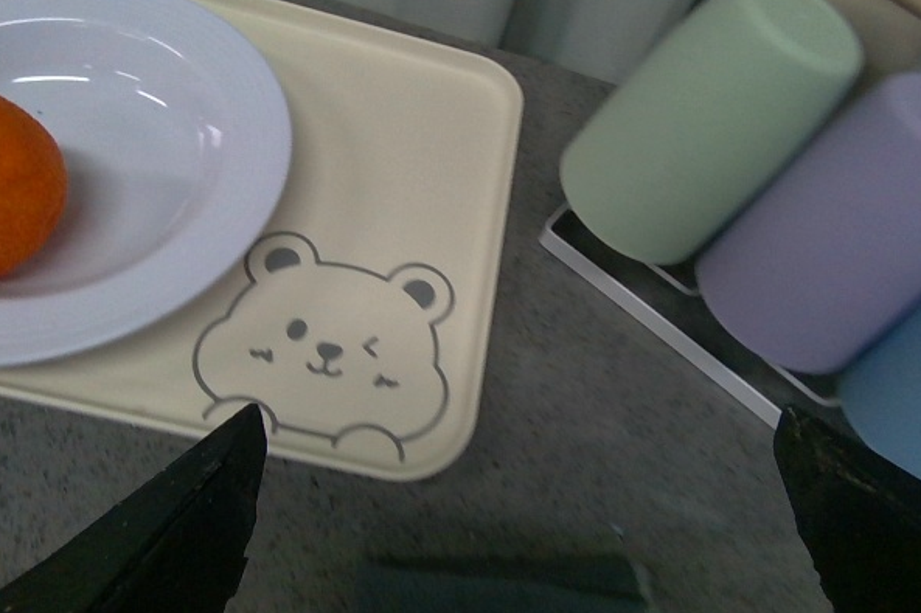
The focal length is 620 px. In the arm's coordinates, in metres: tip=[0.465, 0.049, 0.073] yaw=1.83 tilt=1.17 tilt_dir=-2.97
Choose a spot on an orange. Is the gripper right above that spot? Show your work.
Orange: at (11, 165)
Going straight down, the gripper lands at: (387, 599)
Error right in the picture ≈ -0.163 m
Error up in the picture ≈ 0.134 m
Picture right, in the arm's axes = (cos(yaw), sin(yaw)) = (cos(1.83), sin(1.83)) = (-0.256, 0.967)
Picture up, in the arm's axes = (-sin(yaw), cos(yaw)) = (-0.967, -0.256)
Move = error right × picture right + error up × picture up = -0.163 × (-0.256, 0.967) + 0.134 × (-0.967, -0.256) = (-0.088, -0.192) m
Target = tip + move = (0.465, 0.049) + (-0.088, -0.192) = (0.377, -0.143) m
Length of the move = √((-0.088)² + (-0.192)²) = 0.211 m
Lined up (within 0.02 m)? 0.211 ≥ 0.02, so no
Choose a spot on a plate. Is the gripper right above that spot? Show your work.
Plate: at (163, 107)
Going straight down, the gripper lands at: (387, 599)
Error right in the picture ≈ -0.144 m
Error up in the picture ≈ 0.239 m
Picture right, in the arm's axes = (cos(yaw), sin(yaw)) = (cos(1.83), sin(1.83)) = (-0.256, 0.967)
Picture up, in the arm's axes = (-sin(yaw), cos(yaw)) = (-0.967, -0.256)
Move = error right × picture right + error up × picture up = -0.144 × (-0.256, 0.967) + 0.239 × (-0.967, -0.256) = (-0.194, -0.200) m
Target = tip + move = (0.465, 0.049) + (-0.194, -0.200) = (0.271, -0.151) m
Length of the move = √((-0.194)² + (-0.200)²) = 0.279 m
Lined up (within 0.02 m)? 0.279 ≥ 0.02, so no
